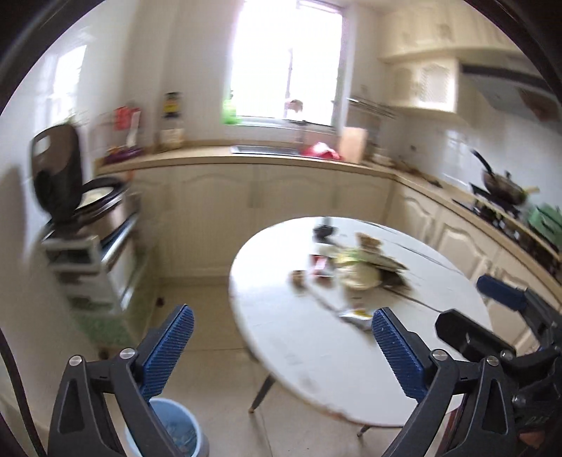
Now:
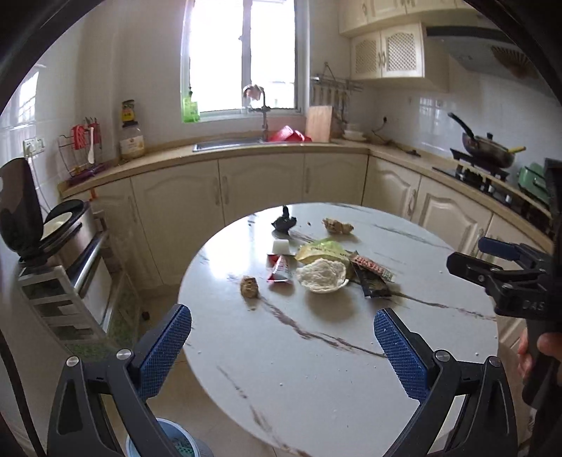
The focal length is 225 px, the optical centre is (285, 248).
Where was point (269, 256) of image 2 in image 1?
[312, 255]
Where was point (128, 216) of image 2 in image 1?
[161, 203]
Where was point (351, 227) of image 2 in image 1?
[380, 243]
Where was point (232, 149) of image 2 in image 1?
[269, 156]
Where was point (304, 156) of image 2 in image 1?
[335, 173]
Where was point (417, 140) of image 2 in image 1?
[440, 171]
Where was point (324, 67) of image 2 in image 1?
[361, 90]
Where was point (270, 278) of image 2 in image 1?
[315, 273]
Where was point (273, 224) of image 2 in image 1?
[314, 230]
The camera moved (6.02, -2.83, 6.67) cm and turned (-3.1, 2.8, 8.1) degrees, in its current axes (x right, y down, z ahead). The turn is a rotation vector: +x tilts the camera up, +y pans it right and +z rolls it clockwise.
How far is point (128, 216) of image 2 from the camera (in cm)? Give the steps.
In image 1: (161, 203)
Lens distortion: too large to triangulate
Depth by eye ≈ 88.2 cm
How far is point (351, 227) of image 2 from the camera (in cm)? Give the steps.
In image 1: (380, 243)
Lens distortion: too large to triangulate
Depth by eye ≈ 46.2 cm
